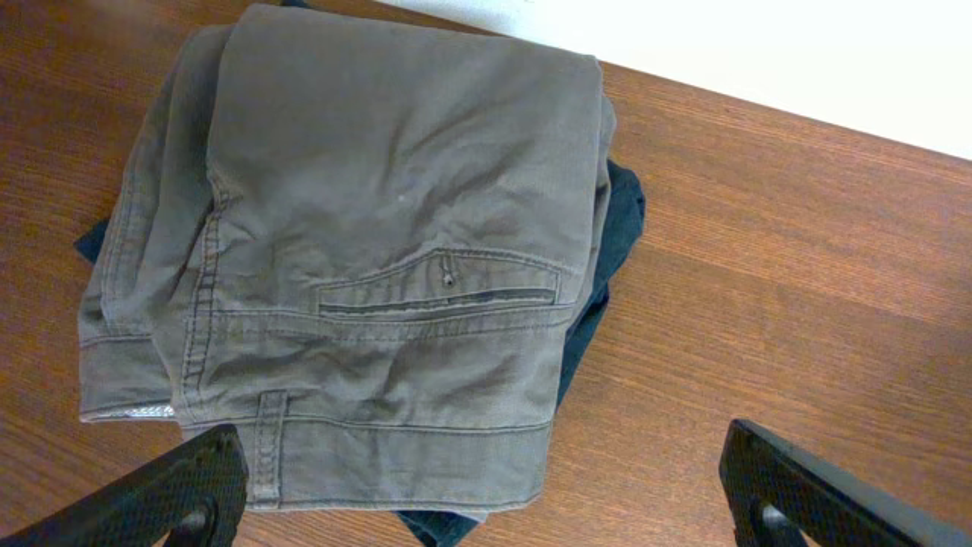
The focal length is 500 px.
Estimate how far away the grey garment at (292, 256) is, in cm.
26.4
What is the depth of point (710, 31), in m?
0.351
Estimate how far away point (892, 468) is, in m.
0.324
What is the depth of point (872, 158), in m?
0.391
